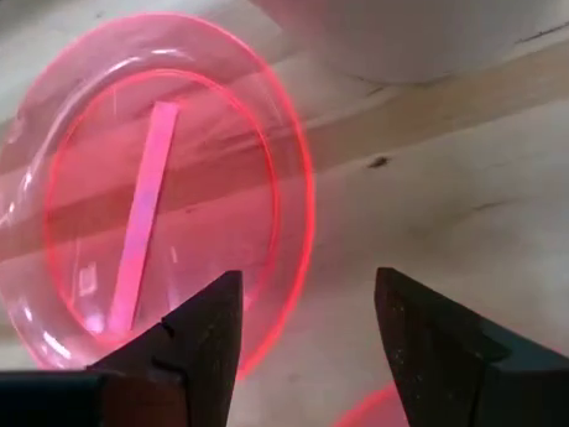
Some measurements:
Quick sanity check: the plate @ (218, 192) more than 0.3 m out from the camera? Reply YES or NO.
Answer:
NO
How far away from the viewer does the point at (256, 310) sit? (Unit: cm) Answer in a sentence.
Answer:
The point at (256, 310) lies at roughly 14.8 cm from the camera.
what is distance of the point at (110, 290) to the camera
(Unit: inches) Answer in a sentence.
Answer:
The point at (110, 290) has a depth from the camera of 6.8 in.
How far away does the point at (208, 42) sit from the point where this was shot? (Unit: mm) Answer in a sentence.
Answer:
Relative to the camera, the point at (208, 42) sits at a depth of 164 mm.
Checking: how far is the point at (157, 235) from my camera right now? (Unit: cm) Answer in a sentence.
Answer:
The estimated depth of the point at (157, 235) from the camera is 16.6 cm.
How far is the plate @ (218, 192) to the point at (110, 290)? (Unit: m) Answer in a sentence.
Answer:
In the real scene, the plate @ (218, 192) and the point at (110, 290) are separated by 0.068 m, point to point.
